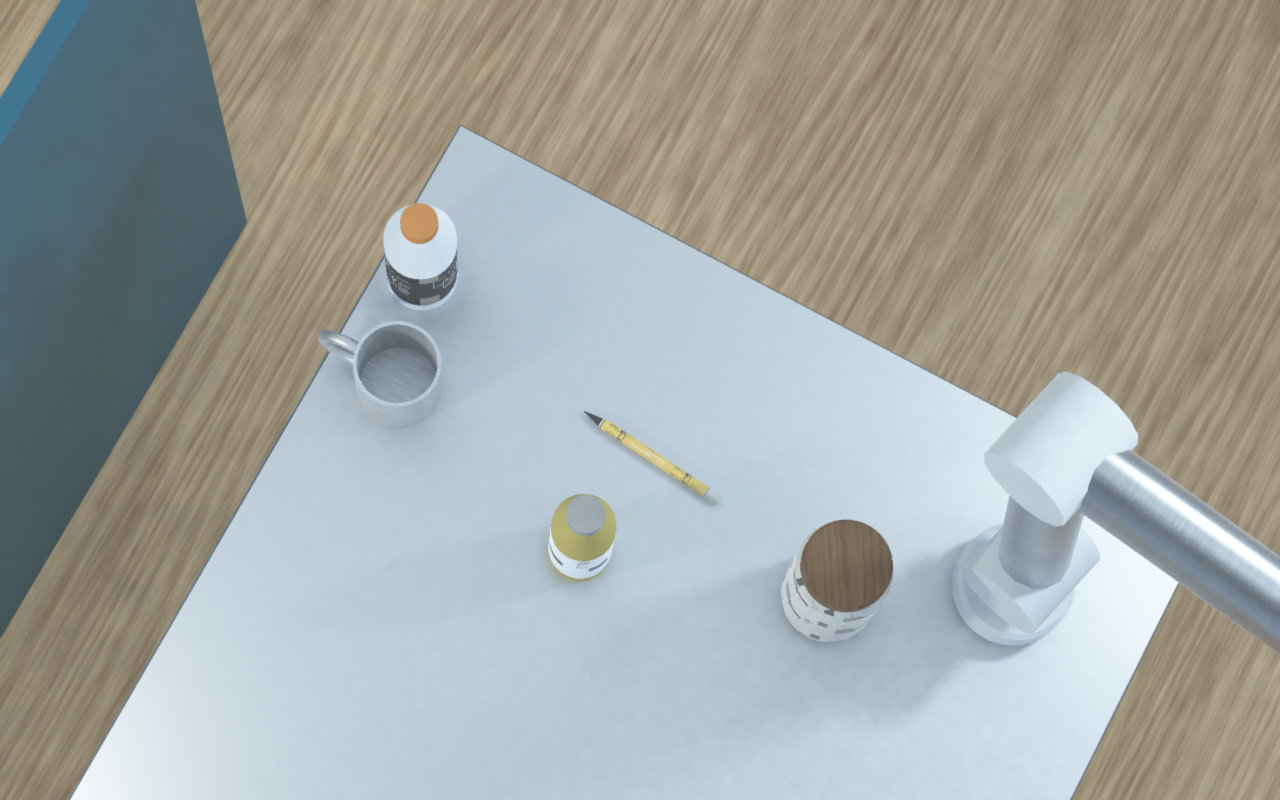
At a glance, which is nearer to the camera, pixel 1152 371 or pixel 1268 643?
pixel 1268 643

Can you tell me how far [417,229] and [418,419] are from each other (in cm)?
18.6

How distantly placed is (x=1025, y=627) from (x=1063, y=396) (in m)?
0.346

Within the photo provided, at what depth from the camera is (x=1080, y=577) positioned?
251.2cm

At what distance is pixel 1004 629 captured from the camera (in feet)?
8.457

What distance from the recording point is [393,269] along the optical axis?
256.5 cm

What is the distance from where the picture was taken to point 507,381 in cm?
264.1

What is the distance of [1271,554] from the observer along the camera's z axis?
2.239 m

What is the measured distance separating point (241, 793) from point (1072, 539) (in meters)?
0.696

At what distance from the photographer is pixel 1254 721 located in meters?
3.369

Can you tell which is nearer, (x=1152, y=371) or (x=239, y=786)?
(x=239, y=786)

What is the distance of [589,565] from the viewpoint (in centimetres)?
253.8

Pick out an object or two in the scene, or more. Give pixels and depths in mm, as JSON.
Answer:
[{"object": "jar", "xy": [837, 580], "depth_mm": 2470}]

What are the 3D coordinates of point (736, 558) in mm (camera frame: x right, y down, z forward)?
(79, 130, 2616)

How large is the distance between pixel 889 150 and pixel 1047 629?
3.371 ft

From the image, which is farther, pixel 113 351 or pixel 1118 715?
pixel 1118 715

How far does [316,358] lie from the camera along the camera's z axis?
3.410m

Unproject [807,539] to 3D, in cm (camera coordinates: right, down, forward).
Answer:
(13.1, 10.9, 249.5)
